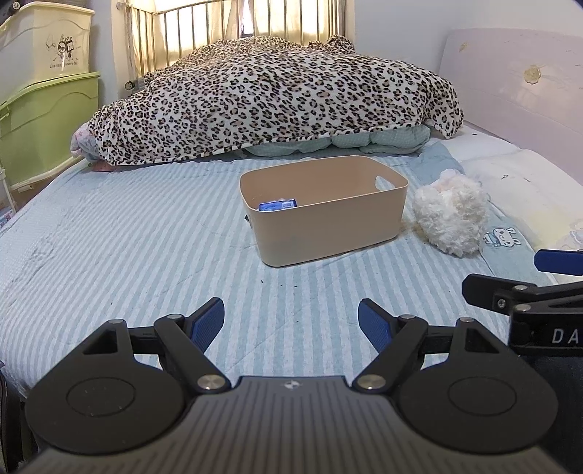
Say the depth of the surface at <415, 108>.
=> 0.774 m.
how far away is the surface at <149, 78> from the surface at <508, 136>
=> 1.825 m.
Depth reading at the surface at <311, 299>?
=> 0.390 m.
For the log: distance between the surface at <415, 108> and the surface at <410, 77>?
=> 0.111 m.
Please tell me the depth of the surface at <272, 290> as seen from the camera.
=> 0.406 m.
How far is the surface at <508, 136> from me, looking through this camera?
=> 0.789 m.
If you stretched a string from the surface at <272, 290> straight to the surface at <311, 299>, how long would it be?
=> 0.060 m.
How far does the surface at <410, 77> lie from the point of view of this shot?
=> 0.740 m.
